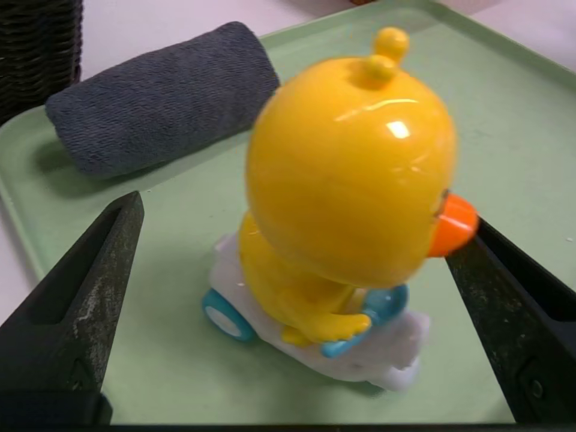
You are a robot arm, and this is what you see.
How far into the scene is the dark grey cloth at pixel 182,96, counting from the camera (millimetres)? 193 mm
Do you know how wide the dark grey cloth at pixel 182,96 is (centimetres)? 5.4 cm
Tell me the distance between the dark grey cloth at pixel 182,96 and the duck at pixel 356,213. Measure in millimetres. 139 mm
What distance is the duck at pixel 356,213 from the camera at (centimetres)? 8.1 cm
